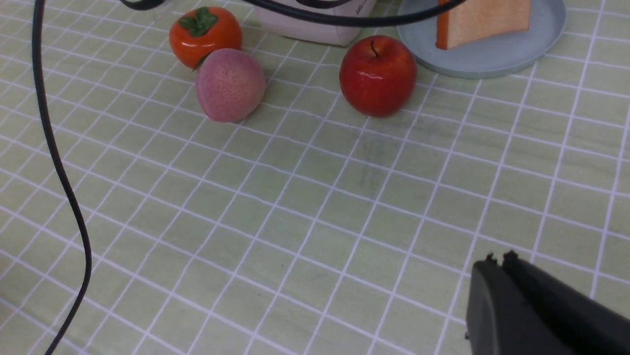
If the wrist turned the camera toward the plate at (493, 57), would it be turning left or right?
right
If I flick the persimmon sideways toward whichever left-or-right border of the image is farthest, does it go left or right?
right
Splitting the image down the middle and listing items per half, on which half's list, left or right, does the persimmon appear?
left
